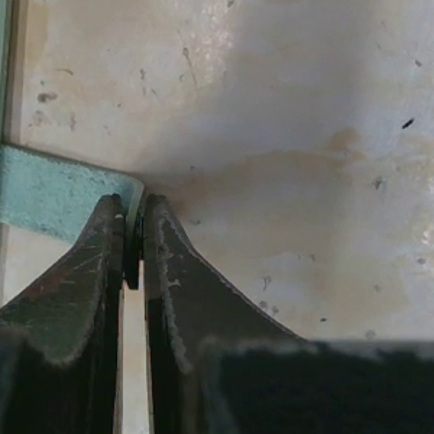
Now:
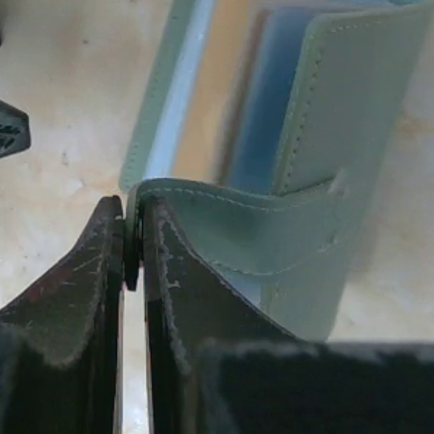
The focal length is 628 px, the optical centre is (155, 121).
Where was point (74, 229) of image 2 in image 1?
out of view
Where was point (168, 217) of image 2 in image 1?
on the gripper
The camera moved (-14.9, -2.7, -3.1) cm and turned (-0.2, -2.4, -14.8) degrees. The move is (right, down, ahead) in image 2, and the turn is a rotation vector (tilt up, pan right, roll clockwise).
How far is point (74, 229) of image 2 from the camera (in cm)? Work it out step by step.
In image 1: out of view, so can't triangulate
Depth by eye ≈ 26.4 cm
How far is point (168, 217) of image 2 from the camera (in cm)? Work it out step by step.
In image 1: it moves with the camera, so can't triangulate
Depth by eye ≈ 12.4 cm
